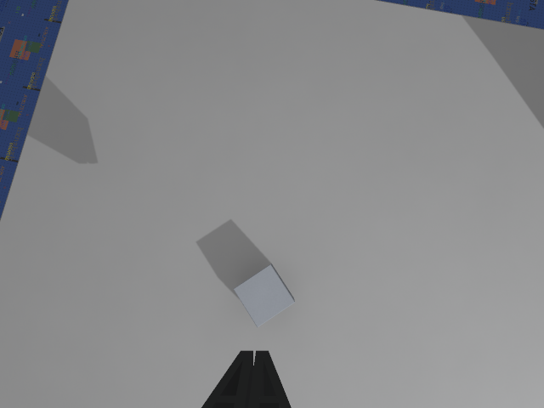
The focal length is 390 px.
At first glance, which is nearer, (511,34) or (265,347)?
(265,347)

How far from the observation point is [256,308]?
0.648ft

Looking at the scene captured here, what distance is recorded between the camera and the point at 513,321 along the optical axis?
0.215 m

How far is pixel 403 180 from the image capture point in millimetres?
227

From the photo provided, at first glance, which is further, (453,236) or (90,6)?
(90,6)

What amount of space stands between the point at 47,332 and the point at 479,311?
0.243 meters

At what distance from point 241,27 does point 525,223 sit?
0.671 ft

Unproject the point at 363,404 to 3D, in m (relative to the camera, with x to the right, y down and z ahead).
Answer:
(0.049, 0.108, 0.211)

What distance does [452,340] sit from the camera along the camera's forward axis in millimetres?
214

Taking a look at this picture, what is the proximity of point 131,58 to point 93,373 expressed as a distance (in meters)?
0.188

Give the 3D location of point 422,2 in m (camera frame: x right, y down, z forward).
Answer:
(0.458, -0.610, 1.182)

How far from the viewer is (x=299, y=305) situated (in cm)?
21.9

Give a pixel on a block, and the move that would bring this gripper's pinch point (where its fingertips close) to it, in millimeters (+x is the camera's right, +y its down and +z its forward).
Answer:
(264, 295), offset (2, -11, 66)

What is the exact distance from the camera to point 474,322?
21.5 centimetres

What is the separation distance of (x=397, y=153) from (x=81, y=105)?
19.4cm

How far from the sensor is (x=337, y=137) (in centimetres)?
23.2

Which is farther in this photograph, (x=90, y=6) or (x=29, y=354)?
(x=90, y=6)

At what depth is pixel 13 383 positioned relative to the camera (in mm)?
218
